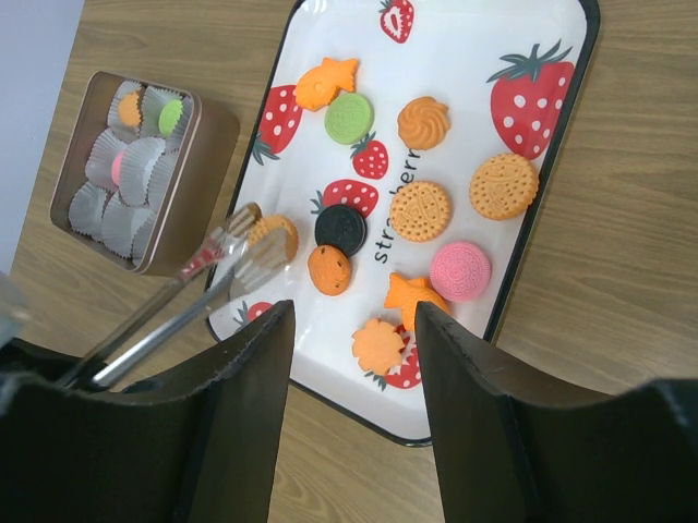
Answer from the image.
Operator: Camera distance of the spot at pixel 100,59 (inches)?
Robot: 22 inches
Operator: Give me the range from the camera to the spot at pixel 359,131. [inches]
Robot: 14 inches
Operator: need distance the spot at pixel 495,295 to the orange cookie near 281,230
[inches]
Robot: 7 inches
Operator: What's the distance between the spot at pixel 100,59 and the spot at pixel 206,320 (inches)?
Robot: 16 inches
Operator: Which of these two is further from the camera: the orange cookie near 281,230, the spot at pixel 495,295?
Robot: the orange cookie near 281,230
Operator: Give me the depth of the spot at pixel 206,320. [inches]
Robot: 16 inches
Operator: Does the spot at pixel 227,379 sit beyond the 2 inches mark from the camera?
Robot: yes
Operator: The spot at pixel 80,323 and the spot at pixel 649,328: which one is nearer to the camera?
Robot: the spot at pixel 649,328
